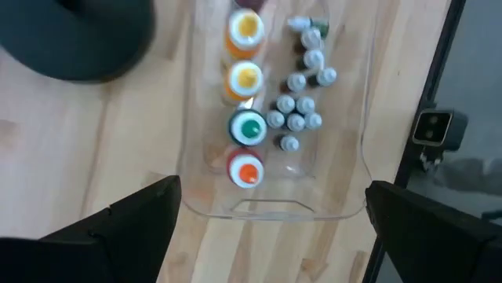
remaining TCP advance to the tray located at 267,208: 7.0in
